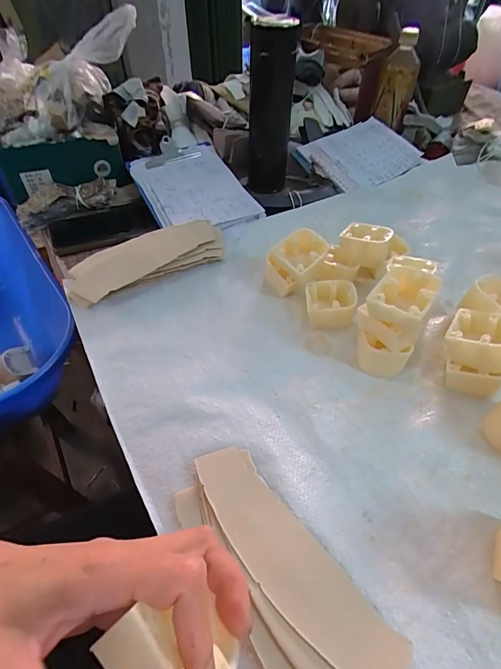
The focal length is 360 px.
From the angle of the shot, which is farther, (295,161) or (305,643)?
(295,161)

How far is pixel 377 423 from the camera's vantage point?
0.336 m

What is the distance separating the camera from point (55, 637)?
0.139 meters

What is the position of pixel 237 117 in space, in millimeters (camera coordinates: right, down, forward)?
(-26, -422, 705)

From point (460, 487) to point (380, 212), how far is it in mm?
431

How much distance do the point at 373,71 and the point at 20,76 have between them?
0.631 meters

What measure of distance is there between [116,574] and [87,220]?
0.532 m

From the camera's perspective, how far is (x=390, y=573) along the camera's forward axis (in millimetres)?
258

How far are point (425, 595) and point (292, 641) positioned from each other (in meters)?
0.099

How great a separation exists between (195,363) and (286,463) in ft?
0.445

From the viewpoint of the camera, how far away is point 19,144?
0.518 m

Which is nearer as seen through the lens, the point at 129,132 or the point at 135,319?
the point at 135,319

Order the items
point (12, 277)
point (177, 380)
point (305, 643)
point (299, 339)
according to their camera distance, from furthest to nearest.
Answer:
point (12, 277) > point (299, 339) > point (177, 380) > point (305, 643)

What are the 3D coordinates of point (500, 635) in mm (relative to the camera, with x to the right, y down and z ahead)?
(165, 198, 238)

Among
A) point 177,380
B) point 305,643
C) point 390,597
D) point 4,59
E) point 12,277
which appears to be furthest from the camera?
point 12,277

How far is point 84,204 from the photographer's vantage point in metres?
0.554

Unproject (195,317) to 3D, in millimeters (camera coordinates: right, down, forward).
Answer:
(-64, -19, 421)

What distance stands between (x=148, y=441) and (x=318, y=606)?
179 mm

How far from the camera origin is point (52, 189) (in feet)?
1.716

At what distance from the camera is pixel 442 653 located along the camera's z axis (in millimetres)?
229

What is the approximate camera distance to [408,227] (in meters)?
0.555

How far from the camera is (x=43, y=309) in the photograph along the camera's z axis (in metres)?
0.768

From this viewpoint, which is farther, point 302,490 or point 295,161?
point 295,161
